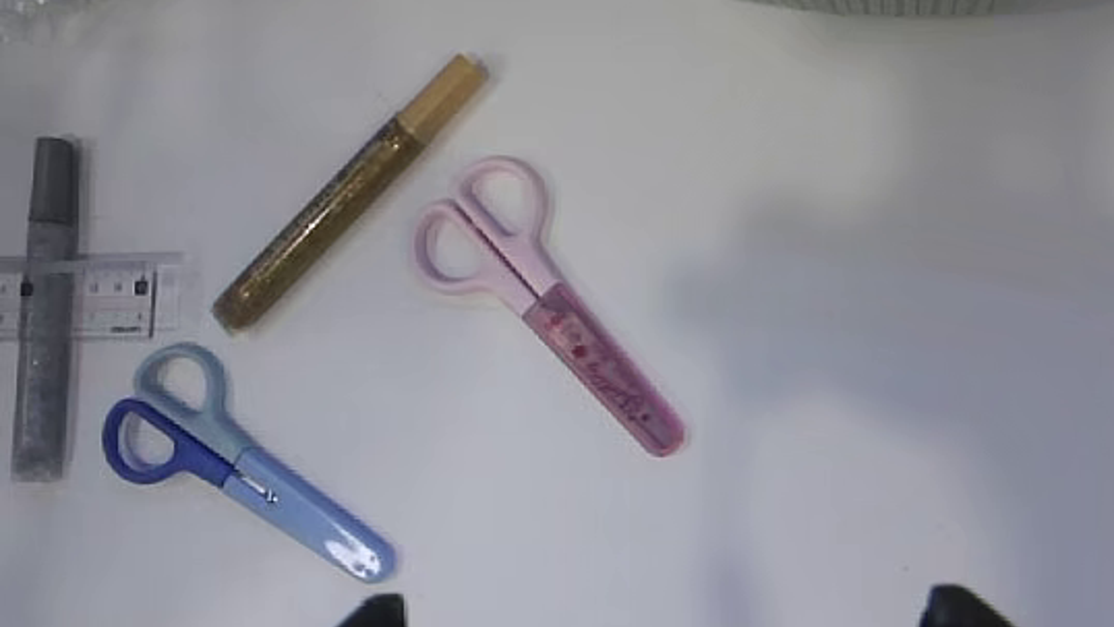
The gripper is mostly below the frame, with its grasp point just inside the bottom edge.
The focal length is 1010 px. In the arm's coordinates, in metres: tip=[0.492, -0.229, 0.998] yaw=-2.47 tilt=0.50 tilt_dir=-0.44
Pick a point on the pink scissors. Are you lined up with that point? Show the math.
Pink scissors: at (549, 301)
Going straight down, the gripper lands at: (799, 495)
Gap right in the image ≈ -0.084 m
Gap up in the image ≈ 0.065 m
Image right, in the arm's axes = (cos(yaw), sin(yaw)) = (cos(-2.47), sin(-2.47)) = (-0.783, -0.622)
Image up, in the arm's axes = (-sin(yaw), cos(yaw)) = (0.622, -0.783)
Move = gap right × image right + gap up × image up = -0.084 × (-0.783, -0.622) + 0.065 × (0.622, -0.783) = (0.106, 0.001) m
Goal = tip + move = (0.492, -0.229) + (0.106, 0.001) = (0.598, -0.228) m
Length of the move = √(0.106² + 0.001²) = 0.106 m
Lined up (within 0.02 m)? 0.106 ≥ 0.02, so no
